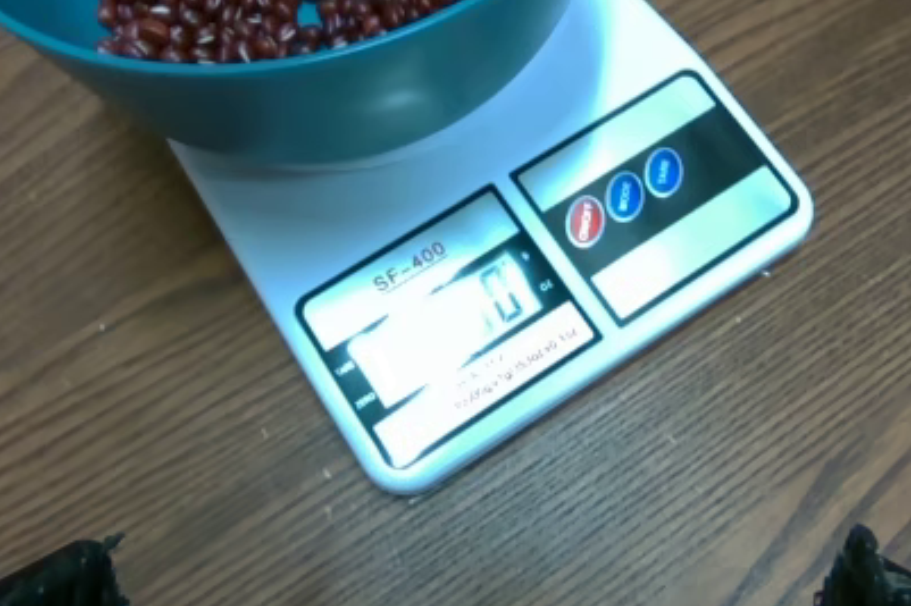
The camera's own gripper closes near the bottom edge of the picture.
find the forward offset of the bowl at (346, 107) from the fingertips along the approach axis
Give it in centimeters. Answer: 8.8 centimeters
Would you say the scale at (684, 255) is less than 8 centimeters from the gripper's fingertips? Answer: no
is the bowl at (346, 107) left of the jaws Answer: yes
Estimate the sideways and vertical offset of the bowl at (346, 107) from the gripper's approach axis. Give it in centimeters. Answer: 2.7 centimeters to the left / 4.5 centimeters up
